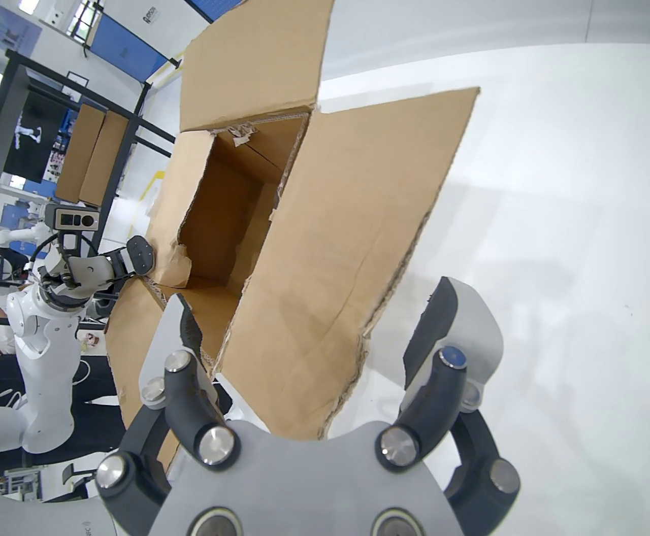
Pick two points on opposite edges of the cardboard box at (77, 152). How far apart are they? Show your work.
Actual size: about 7.1 cm
Endpoints: (67, 149), (91, 157)
Apparent size = sqrt((91 - 67)^2 + (157 - 149)^2) = 25 px
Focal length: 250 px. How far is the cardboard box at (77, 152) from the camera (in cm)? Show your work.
Distance from the camera = focal length * actual size / apparent size = 250 * 7.1 / 25 = 71.0 cm
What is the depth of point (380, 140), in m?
0.144
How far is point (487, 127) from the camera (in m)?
0.261
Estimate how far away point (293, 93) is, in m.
0.199
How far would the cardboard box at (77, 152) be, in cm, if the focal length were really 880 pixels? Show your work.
Distance from the camera = focal length * actual size / apparent size = 880 * 7.1 / 25 = 249.9 cm
